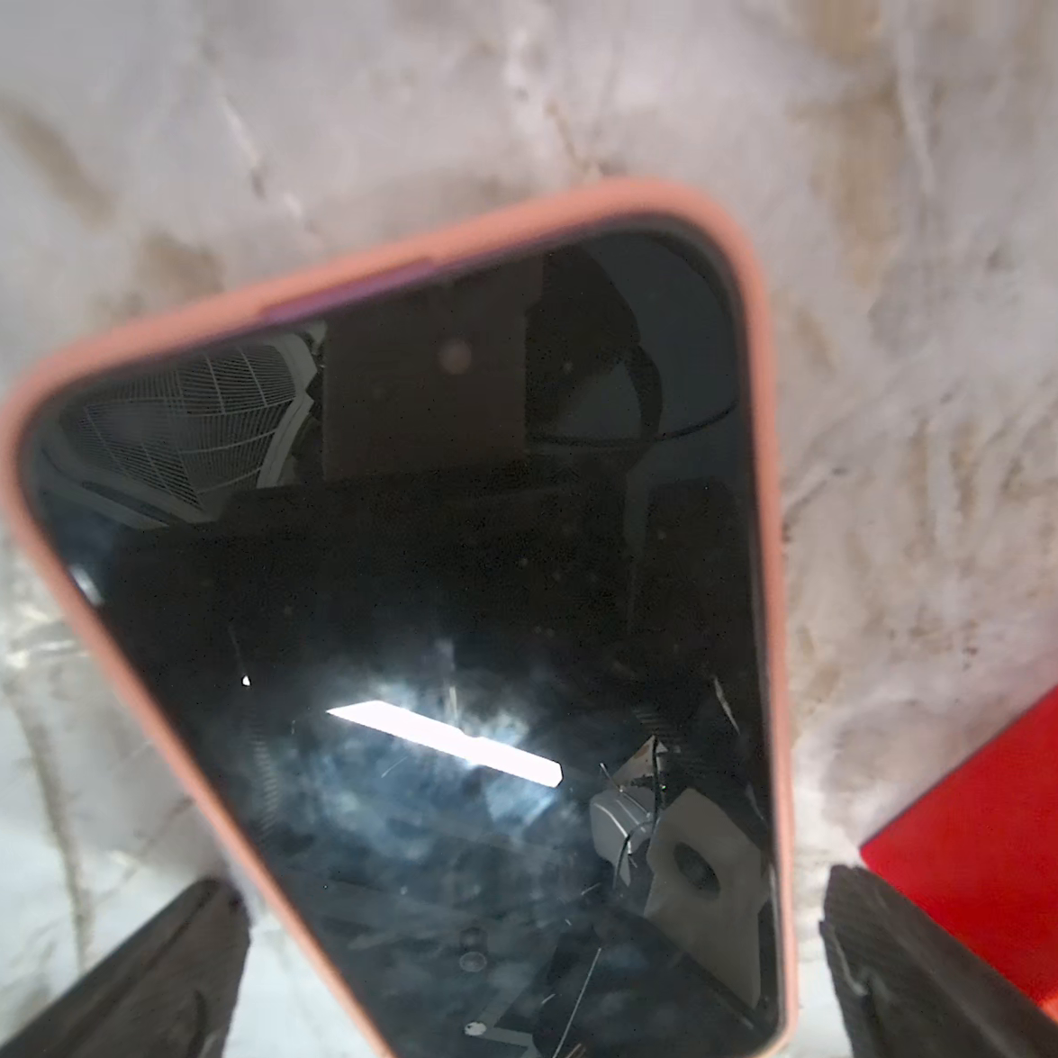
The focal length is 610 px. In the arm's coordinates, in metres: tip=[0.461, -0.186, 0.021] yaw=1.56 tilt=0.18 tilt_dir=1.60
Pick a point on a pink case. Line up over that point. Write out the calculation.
Pink case: pixel (565, 215)
Spot straight below the gripper: (530, 887)
Gap right in the image ≈ 0.004 m
Gap up in the image ≈ 0.090 m
Image right, in the arm's axes = (cos(yaw), sin(yaw)) = (cos(1.56), sin(1.56)) = (0.011, 1.000)
Image up, in the arm's axes = (-sin(yaw), cos(yaw)) = (-1.000, 0.011)
Move = gap right × image right + gap up × image up = 0.004 × (0.011, 1.000) + 0.090 × (-1.000, 0.011) = (-0.090, 0.005) m
New position = tip + move = (0.461, -0.186) + (-0.090, 0.005) = (0.371, -0.181) m
Length of the move = √((-0.090)² + 0.005²) = 0.090 m
Lined up before moving (within 0.02 m)? 0.090 ≥ 0.02, so no
